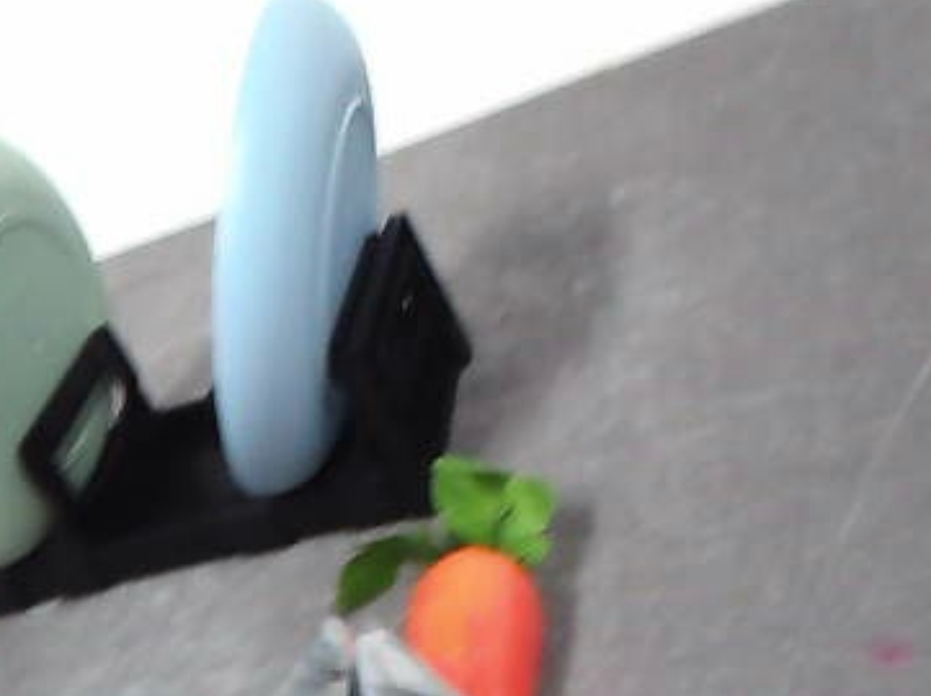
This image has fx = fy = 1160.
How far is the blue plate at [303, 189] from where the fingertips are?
10.6 inches

